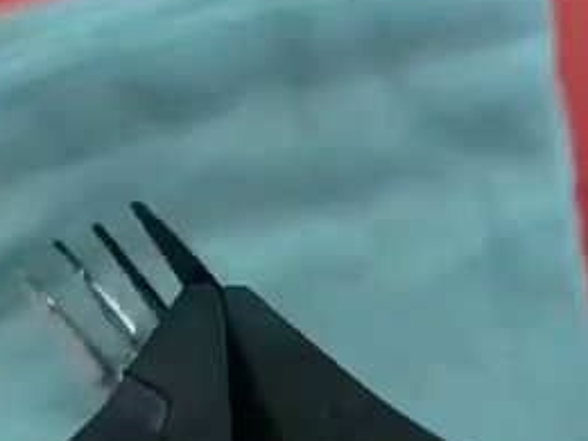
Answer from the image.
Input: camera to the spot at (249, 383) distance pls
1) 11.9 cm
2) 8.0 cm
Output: 2) 8.0 cm
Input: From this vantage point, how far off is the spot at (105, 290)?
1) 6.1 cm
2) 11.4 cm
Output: 2) 11.4 cm
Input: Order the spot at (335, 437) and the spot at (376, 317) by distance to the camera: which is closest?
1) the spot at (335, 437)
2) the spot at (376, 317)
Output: 1) the spot at (335, 437)
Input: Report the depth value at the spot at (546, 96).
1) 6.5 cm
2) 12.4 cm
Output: 2) 12.4 cm
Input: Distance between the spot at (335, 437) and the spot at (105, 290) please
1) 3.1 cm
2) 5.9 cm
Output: 2) 5.9 cm
